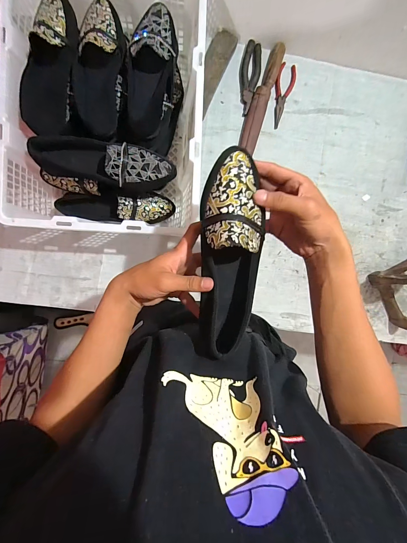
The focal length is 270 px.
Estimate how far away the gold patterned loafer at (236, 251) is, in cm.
32.1
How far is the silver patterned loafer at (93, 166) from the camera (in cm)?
51.2
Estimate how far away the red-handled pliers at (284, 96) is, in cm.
65.8
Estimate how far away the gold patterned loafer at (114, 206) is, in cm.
59.4
